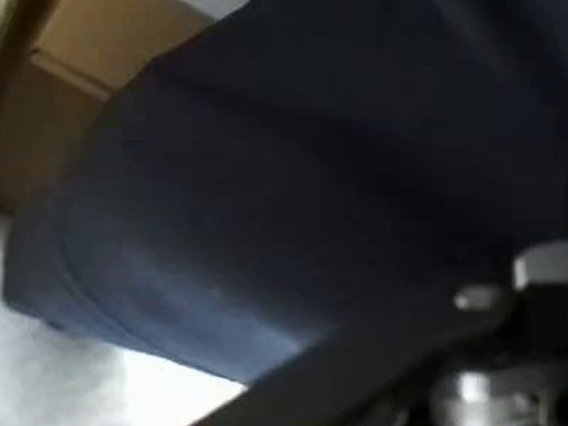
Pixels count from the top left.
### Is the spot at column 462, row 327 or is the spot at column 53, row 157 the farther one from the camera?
spot at column 53, row 157

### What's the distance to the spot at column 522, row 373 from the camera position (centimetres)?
12.0

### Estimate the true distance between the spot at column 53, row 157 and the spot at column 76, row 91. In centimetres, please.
3.3

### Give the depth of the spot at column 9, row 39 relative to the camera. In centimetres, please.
47.1

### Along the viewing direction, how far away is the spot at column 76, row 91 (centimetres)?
48.0

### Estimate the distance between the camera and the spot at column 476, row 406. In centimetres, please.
12.1

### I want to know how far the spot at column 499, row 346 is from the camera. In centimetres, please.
11.9

